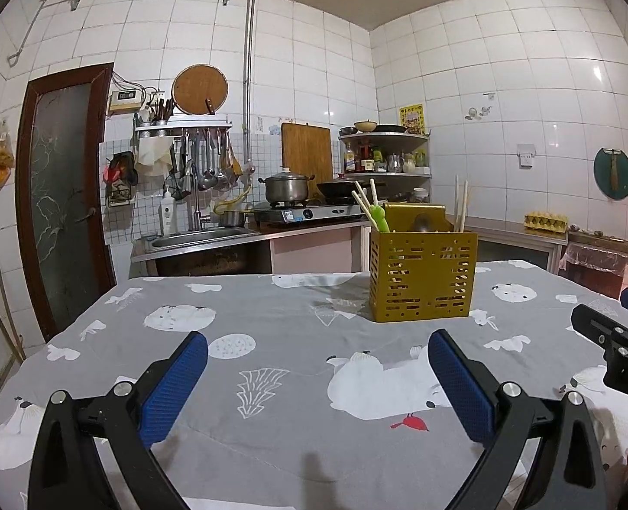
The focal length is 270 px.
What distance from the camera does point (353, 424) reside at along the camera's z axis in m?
0.186

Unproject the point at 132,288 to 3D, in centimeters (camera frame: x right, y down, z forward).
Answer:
(-38.6, 7.0, 47.1)

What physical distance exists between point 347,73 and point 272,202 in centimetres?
153.1

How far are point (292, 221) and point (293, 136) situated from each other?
82.9cm

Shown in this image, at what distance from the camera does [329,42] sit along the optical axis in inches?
71.63

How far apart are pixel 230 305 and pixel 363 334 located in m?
0.224

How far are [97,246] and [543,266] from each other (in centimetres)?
238.3

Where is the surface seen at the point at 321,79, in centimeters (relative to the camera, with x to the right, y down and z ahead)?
(5.9, -143.7, 184.8)

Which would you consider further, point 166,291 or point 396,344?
point 166,291

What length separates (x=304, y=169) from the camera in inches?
73.74

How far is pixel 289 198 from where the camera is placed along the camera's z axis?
56.27 inches

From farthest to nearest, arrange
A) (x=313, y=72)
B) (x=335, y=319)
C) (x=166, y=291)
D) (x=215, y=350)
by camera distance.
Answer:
(x=313, y=72) → (x=166, y=291) → (x=335, y=319) → (x=215, y=350)

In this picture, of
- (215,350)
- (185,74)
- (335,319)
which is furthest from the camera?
(185,74)

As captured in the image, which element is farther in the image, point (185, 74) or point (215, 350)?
point (185, 74)

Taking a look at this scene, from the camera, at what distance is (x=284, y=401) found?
8.52 inches

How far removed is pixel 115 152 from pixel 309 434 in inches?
64.10

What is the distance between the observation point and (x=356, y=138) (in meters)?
1.997

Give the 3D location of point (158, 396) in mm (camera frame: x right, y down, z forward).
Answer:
(-49, 44, 65)

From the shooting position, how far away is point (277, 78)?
1632mm

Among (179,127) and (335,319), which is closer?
(335,319)

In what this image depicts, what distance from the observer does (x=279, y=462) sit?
0.490ft

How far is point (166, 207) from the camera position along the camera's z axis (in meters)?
1.320

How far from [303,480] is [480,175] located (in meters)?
2.085
